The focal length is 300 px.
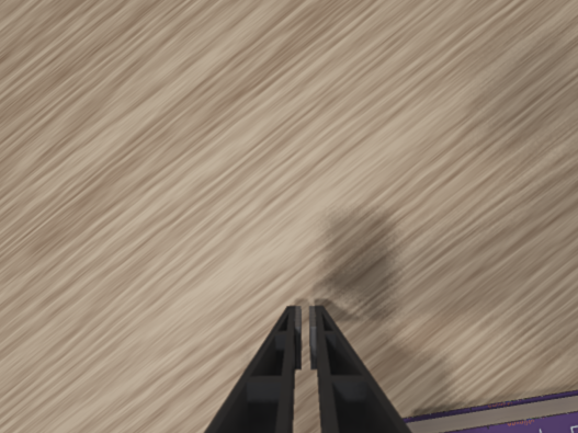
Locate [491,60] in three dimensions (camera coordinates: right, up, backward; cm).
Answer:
(10.1, 7.7, -15.1)

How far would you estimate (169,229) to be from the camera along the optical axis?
0.518 ft

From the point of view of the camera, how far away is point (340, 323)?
14.5 centimetres

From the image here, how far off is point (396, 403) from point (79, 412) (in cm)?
15.8

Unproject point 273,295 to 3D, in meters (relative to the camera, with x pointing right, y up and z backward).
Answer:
(-0.008, -0.039, -0.150)

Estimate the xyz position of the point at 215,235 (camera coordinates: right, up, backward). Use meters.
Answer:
(-0.037, -0.010, -0.155)

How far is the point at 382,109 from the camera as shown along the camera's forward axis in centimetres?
15.4

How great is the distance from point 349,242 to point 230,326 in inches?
2.84

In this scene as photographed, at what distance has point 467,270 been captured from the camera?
142mm

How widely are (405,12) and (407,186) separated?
90 millimetres

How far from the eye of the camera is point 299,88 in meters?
0.159

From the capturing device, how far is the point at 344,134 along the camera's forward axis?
0.154 m

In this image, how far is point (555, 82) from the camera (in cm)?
14.7

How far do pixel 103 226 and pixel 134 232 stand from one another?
1.7cm

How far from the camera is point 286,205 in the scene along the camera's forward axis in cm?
15.4

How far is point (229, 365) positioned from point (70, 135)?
14.7 cm

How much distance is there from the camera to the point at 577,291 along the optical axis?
5.39 inches

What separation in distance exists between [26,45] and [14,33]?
0.010 metres
